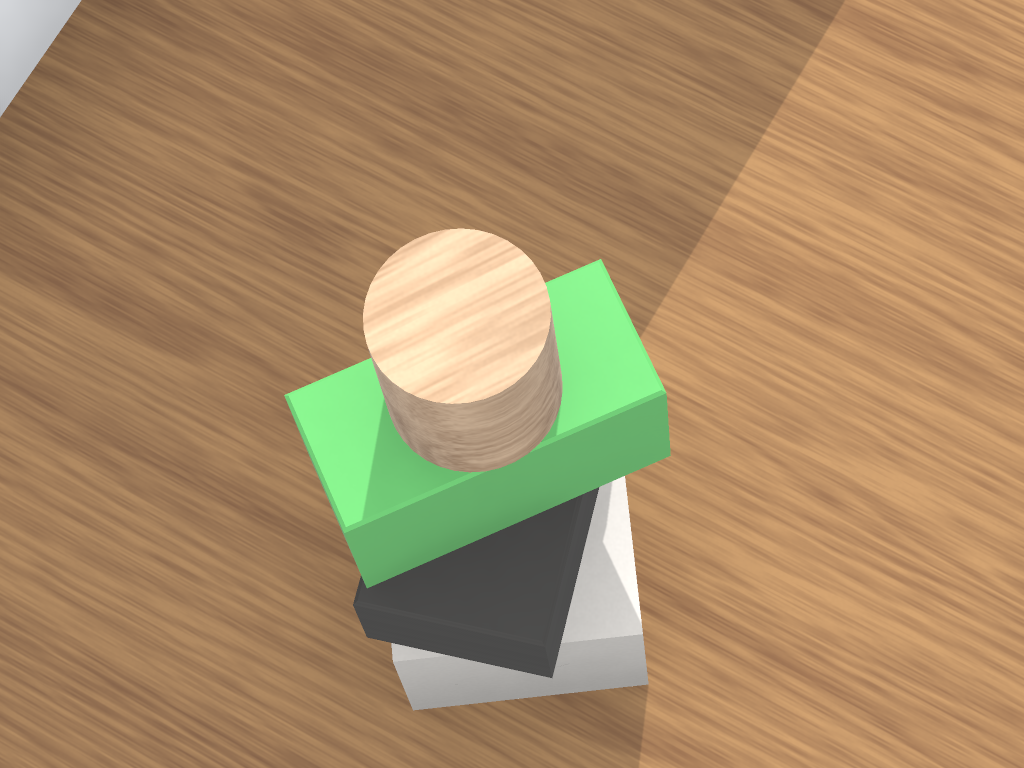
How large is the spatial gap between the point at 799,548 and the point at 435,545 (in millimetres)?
99

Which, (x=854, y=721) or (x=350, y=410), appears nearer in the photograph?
(x=350, y=410)

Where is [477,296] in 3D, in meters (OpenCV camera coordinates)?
(-0.006, -0.014, 0.492)

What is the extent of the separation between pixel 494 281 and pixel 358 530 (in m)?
0.055

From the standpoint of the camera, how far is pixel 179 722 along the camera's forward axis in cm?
60.6

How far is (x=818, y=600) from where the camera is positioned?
0.605 m

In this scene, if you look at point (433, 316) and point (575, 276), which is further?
point (575, 276)

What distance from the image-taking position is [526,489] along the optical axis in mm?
536

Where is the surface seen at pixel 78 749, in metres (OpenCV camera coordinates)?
(-0.088, 0.075, 0.605)

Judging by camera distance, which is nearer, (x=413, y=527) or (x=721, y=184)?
(x=413, y=527)

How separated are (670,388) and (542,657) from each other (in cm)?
9.3

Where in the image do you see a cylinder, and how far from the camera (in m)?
(464,349), 0.489 m

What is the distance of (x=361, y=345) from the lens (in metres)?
0.632

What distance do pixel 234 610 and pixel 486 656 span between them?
75 mm

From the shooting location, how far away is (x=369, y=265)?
0.638 meters

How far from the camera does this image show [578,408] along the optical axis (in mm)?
521

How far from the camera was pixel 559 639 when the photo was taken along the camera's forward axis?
0.563m

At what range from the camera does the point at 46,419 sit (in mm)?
631
